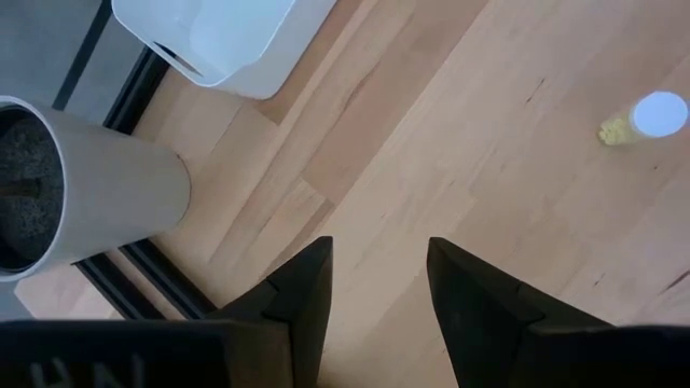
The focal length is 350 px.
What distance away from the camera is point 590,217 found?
270mm

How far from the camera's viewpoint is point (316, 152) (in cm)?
33.0

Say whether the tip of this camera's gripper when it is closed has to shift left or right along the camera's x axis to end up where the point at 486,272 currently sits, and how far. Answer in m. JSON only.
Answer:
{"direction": "right", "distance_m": 0.021}

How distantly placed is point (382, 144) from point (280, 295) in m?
0.256

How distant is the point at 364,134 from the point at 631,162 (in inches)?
8.23

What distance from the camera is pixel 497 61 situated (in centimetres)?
28.5

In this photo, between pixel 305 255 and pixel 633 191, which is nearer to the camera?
pixel 305 255

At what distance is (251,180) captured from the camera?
13.71 inches

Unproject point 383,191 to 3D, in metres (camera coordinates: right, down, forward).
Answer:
(0.031, -0.006, 0.314)

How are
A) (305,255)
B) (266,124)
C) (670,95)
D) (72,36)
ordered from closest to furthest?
(305,255)
(670,95)
(266,124)
(72,36)

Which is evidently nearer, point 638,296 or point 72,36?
point 638,296

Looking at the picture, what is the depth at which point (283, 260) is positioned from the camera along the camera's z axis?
342 millimetres

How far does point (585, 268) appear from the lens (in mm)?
272

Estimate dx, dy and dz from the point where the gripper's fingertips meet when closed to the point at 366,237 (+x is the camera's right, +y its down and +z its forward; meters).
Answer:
(0.006, 0.017, 0.209)

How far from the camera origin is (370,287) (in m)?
0.319

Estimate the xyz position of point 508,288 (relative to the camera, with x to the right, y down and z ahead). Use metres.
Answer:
(0.033, 0.019, 0.071)

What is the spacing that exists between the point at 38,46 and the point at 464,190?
535 mm

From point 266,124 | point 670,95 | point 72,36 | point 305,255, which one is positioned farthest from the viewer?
point 72,36

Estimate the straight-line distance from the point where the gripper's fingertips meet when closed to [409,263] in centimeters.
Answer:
20.8

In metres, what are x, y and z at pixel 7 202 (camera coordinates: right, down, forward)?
(-0.271, 0.004, 0.275)

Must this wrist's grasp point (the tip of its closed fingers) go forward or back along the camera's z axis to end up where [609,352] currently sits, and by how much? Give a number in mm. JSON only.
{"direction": "back", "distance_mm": 70}

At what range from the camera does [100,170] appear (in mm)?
260

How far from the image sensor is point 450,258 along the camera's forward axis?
0.087 m

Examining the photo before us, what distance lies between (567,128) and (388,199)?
0.153 metres

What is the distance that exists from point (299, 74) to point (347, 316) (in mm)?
233

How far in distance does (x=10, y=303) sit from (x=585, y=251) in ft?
2.139

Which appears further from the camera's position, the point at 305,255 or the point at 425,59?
the point at 425,59
